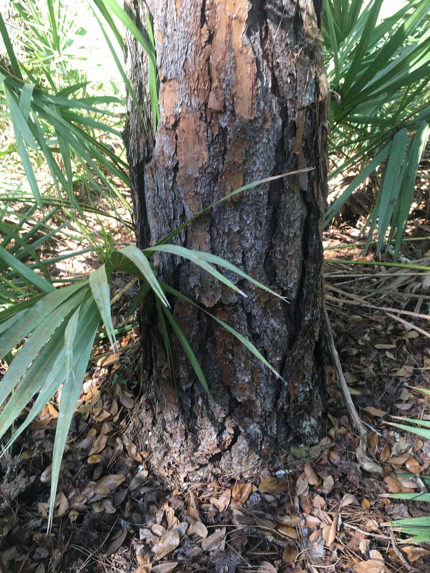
Measured from the camera, the exposed root is 90 cm away.
Going straight from the exposed root near (348, 401) to the spot at (301, 42) covers 66 cm.
Behind the spot at (301, 42), at a greater camera distance, sits the spot at (123, 438), by 30 cm.
Seen from the camera, of the spot at (202, 176) and the spot at (34, 482) the further one is the spot at (34, 482).
The spot at (123, 438) and the spot at (202, 176) sit about 58 cm from each other.
